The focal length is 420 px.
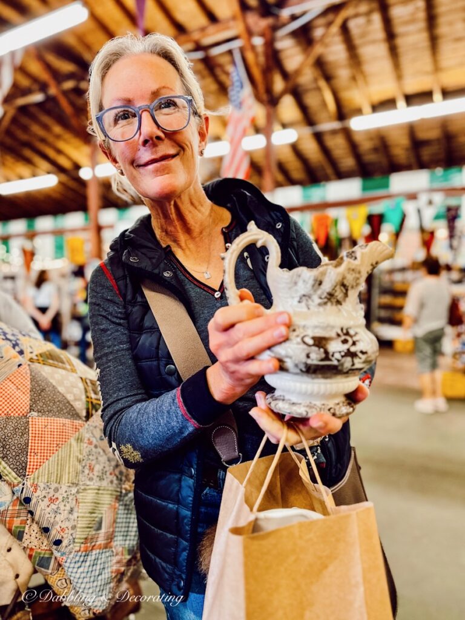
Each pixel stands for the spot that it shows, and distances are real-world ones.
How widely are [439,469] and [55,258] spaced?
13653 millimetres

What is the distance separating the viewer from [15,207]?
15.0 metres

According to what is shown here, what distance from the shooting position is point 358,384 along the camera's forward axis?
2.39ft

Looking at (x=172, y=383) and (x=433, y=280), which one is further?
(x=433, y=280)

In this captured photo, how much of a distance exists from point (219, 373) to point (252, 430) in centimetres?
26

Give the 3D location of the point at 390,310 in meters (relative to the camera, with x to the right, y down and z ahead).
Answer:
(4.27, 0.02, 11.38)

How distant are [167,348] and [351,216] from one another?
5073 millimetres

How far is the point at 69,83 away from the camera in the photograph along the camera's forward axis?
307 inches

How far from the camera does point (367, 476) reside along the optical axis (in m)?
3.37

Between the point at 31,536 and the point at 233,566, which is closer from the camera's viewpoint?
the point at 233,566

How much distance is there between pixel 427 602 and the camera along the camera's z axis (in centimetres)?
213

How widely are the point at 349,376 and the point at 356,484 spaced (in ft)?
1.48

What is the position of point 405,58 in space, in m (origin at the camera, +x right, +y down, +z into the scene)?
(2.93, -4.25, 7.10)

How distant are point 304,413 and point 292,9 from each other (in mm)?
6600

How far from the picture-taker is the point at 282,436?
695mm

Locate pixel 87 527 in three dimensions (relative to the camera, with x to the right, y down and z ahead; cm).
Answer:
(-38, 56, 109)

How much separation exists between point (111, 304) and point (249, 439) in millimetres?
431

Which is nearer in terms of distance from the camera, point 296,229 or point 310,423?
point 310,423

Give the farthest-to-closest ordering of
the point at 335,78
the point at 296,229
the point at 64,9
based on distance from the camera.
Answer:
1. the point at 335,78
2. the point at 64,9
3. the point at 296,229

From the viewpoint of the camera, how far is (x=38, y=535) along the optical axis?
1.04 metres

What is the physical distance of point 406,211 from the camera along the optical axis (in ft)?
18.8

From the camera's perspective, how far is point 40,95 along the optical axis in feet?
28.4

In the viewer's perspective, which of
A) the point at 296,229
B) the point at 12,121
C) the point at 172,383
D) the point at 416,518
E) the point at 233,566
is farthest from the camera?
the point at 12,121
